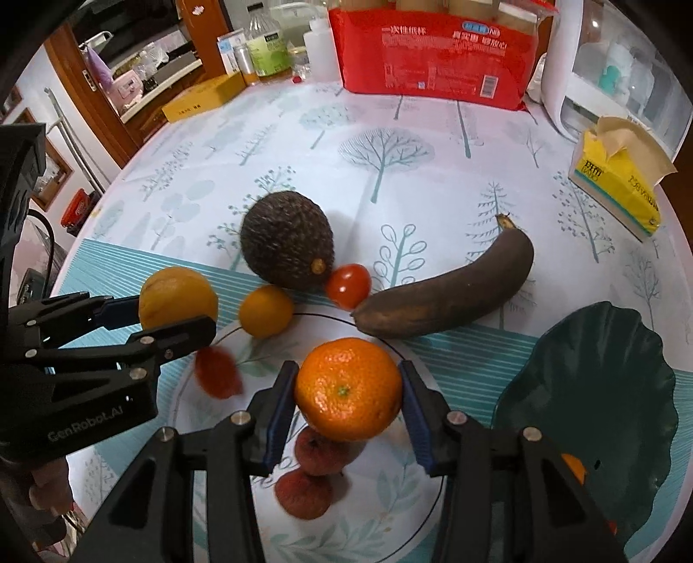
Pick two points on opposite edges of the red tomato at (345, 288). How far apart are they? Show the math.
Real span ≈ 2.8 cm
Edge pixels: (333, 301), (366, 268)
Span in pixels = √((366 - 333)² + (301 - 268)²) = 47 px
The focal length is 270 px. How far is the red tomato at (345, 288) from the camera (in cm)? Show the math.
Depth = focal length × real span / span in pixels = 270 × 2.8 / 47 = 16.1 cm
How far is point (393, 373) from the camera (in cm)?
10.4
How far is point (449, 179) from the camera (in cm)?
21.5
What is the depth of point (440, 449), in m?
0.066
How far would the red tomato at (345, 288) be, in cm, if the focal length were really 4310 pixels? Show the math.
Depth = focal length × real span / span in pixels = 4310 × 2.8 / 47 = 256.8 cm
